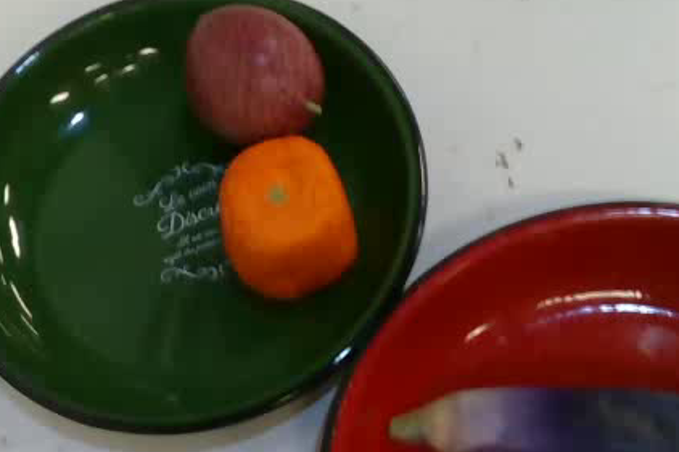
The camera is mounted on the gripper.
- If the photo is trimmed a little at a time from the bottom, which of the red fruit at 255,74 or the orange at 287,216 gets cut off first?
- The orange
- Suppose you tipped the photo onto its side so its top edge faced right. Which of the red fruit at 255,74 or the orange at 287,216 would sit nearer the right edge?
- The red fruit
